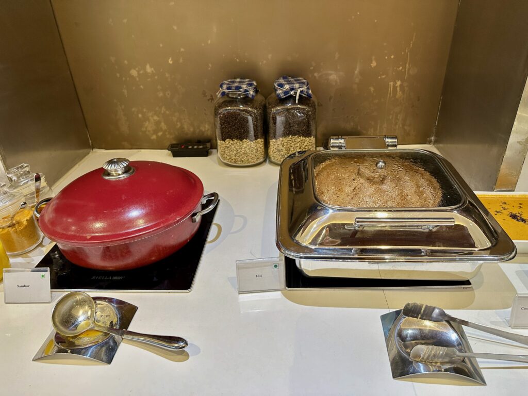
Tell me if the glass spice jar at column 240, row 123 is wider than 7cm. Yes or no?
yes

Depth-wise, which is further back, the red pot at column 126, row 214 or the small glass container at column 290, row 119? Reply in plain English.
Looks like the small glass container.

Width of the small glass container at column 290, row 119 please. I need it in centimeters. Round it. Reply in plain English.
13cm

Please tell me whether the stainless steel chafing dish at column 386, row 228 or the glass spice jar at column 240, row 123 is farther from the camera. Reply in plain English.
Probably the glass spice jar.

